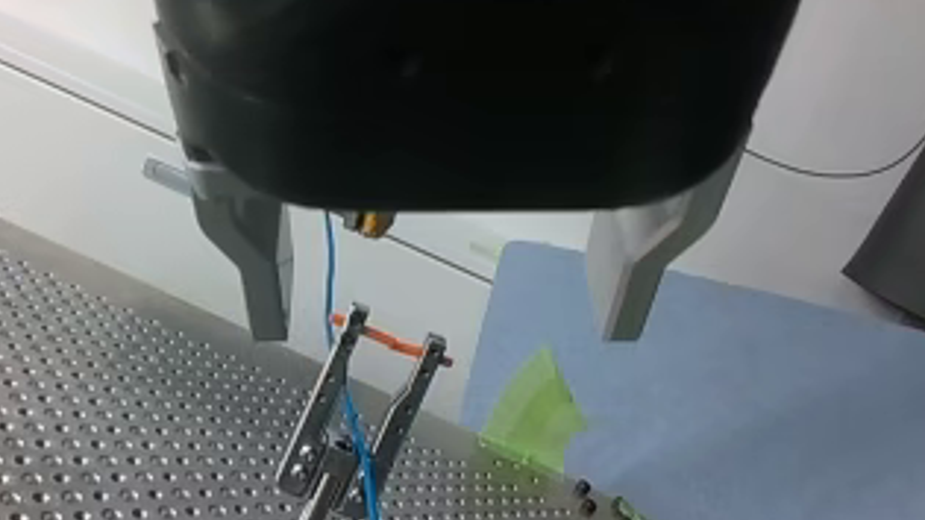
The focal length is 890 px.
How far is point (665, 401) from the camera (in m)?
0.955
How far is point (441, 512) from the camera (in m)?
0.546
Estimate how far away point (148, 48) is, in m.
1.227
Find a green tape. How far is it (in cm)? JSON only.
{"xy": [535, 424], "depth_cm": 71.4}
